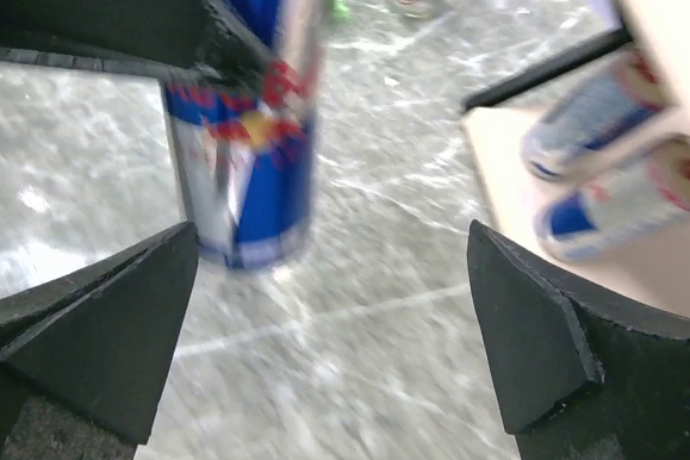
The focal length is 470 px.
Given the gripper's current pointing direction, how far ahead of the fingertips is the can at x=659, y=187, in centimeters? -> 9.9
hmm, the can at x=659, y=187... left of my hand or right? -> right
